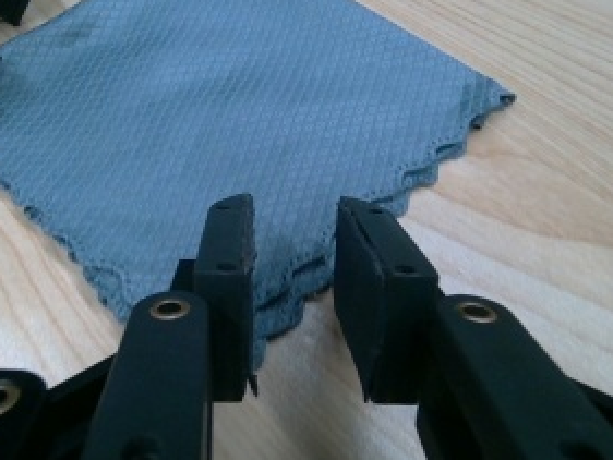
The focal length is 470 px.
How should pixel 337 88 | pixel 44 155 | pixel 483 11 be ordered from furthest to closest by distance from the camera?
pixel 483 11 > pixel 337 88 > pixel 44 155

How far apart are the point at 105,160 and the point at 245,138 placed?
0.130ft

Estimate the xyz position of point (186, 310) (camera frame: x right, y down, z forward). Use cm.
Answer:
(-1.7, 1.2, 6.7)

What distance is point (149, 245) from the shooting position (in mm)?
101

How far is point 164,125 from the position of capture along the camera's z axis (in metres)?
0.135

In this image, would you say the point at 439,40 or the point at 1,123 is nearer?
the point at 1,123

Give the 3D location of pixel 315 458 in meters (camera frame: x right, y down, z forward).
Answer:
(0.001, 0.045, 0.095)

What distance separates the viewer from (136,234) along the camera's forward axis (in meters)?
0.104

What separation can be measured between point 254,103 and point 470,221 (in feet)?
0.227

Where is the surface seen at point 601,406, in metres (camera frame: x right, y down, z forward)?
(0.037, 0.023, 0.065)

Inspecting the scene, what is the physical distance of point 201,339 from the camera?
0.062m

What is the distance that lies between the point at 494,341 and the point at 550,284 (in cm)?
6.2

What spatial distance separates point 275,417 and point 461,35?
0.135m

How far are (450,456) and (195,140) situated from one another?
0.101m

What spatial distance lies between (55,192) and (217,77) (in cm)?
6.1

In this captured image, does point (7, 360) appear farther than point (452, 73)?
No

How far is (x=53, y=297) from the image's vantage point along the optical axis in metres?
0.107

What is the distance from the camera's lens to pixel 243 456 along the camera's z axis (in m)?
0.094

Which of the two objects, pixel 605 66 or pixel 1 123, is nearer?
pixel 1 123

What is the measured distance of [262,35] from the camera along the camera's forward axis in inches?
6.11

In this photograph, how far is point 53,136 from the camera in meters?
0.128

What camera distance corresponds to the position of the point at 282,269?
10.0 centimetres

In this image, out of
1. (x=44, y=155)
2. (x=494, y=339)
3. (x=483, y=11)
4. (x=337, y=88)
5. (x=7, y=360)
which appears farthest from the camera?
(x=483, y=11)
